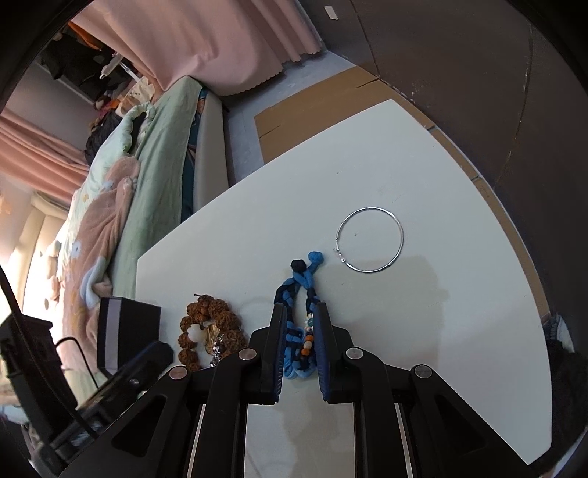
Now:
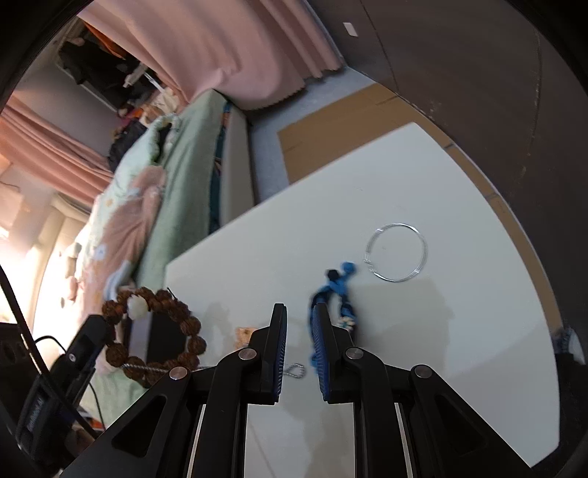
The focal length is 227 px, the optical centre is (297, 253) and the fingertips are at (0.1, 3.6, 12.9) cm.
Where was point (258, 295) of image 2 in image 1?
[226, 287]
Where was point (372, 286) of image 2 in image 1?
[342, 276]
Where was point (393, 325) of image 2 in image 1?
[364, 316]
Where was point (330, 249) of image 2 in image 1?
[298, 237]
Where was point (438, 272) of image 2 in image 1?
[418, 256]
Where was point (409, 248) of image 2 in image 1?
[384, 233]
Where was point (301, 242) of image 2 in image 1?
[267, 229]
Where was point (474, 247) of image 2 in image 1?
[459, 232]
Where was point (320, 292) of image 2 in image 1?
[286, 285]
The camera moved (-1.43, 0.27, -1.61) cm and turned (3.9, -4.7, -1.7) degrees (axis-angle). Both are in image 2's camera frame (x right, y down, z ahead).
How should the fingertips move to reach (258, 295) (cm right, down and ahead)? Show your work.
In image 1: (226, 287)
Lens distortion: too large to triangulate
Depth ≈ 23.1 cm
Right of the camera = (x - centre x) · depth / focal length = (258 - 297) · 23.1 / 227 = -4.0 cm
Down from the camera = (y - centre y) · depth / focal length = (295 - 253) · 23.1 / 227 = 4.3 cm
Offset = (right, down, depth) - fingertips = (-4.0, 4.3, 23.1) - (0.1, 3.6, 12.9) = (-4.1, 0.7, 10.2) cm
Between the fingers? no
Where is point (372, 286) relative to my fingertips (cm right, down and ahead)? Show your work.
In image 1: (342, 276)
Lens distortion: too large to triangulate
Depth ≈ 17.5 cm
Right of the camera ≈ 6.0 cm
Down from the camera ≈ 2.7 cm
Offset = (right, down, depth) - fingertips = (6.0, 2.7, 17.5) - (0.1, 3.6, 12.9) = (5.9, -0.9, 4.6) cm
Between the fingers? no
